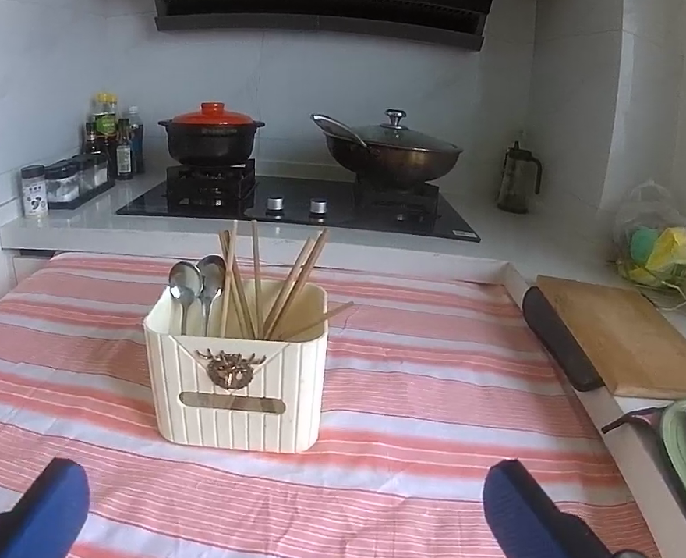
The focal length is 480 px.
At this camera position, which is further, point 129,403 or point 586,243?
point 586,243

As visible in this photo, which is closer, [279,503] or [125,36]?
[279,503]

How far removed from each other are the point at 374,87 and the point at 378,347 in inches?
36.30

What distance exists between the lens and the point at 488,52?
125.6 centimetres

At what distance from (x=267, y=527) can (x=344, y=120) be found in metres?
1.19

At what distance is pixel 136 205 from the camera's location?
97.3cm

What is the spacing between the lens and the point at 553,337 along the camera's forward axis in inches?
25.36

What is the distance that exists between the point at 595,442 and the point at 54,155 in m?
1.27

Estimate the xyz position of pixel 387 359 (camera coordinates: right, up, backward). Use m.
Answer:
(0.057, -0.102, -0.609)

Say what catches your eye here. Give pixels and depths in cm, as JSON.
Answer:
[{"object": "wooden cutting board", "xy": [631, 338], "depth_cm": 58.0}]

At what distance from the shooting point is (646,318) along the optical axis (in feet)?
2.12

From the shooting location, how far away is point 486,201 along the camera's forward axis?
136.7cm

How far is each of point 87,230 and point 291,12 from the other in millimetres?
776

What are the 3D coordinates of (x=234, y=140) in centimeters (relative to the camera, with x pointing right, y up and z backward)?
(-24.1, 32.1, -104.5)

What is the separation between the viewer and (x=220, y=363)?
0.39 metres

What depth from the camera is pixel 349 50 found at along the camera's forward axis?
4.134ft

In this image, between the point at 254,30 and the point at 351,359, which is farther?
the point at 254,30

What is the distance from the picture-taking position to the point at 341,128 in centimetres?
85.2
